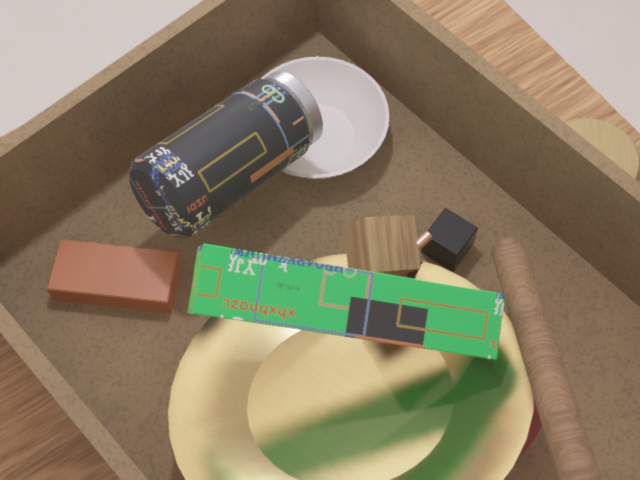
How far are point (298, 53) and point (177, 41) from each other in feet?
0.522

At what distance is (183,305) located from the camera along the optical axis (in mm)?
769

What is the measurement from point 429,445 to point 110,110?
0.358m

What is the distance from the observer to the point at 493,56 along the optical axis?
880 mm

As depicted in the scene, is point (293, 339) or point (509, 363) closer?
point (509, 363)

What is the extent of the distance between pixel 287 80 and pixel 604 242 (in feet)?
0.911

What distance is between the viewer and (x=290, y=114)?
2.403 feet

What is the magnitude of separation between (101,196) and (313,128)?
199 mm

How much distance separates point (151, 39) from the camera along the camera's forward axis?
74.4 centimetres

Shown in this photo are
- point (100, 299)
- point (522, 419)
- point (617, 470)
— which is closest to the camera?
point (522, 419)

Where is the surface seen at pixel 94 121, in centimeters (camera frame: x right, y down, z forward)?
(-17.7, -9.3, 74.8)

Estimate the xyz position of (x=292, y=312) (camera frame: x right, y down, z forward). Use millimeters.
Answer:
(-17, 46, 604)

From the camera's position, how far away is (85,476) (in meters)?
0.710

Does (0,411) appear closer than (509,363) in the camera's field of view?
No

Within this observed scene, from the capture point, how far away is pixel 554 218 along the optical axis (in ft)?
2.550

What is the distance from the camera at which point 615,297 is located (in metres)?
0.766

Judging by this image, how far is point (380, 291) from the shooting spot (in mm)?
618

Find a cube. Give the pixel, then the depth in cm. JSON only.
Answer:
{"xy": [450, 239], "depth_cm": 75.7}
